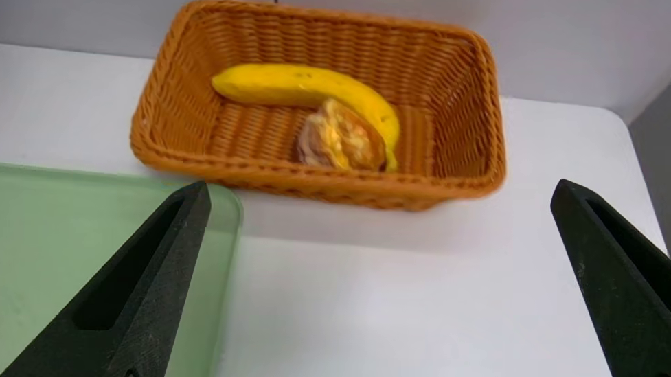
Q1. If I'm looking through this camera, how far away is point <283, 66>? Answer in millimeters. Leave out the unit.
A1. 445

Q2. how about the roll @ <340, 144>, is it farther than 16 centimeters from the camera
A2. Yes.

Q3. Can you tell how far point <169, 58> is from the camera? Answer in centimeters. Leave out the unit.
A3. 39.2

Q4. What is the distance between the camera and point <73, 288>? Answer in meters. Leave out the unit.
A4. 0.362

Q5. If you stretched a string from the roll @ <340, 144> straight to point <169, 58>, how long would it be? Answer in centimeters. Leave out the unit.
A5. 16.7

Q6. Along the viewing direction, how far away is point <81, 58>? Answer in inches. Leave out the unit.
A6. 20.1

